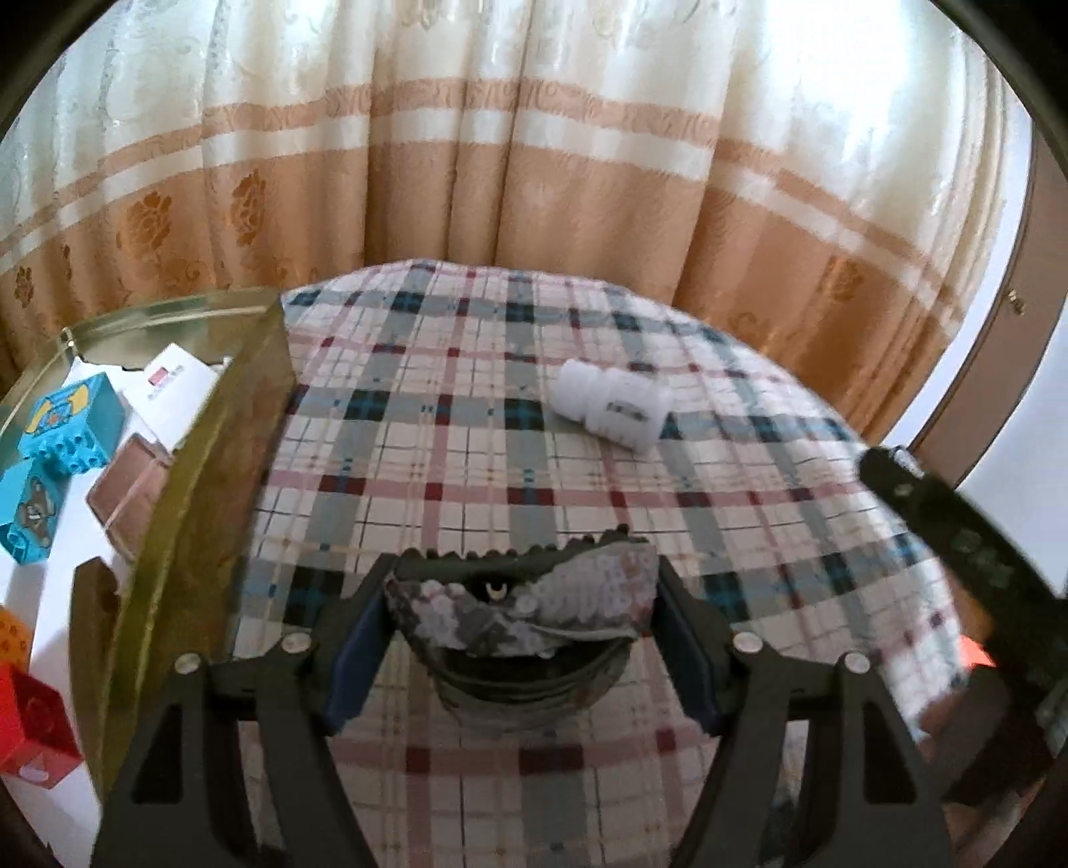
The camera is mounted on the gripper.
* **the white bottle near <621, 405> size along longest axis (cm):** 5.6
* **width (the white bottle near <621, 405>) (cm):** 3.5
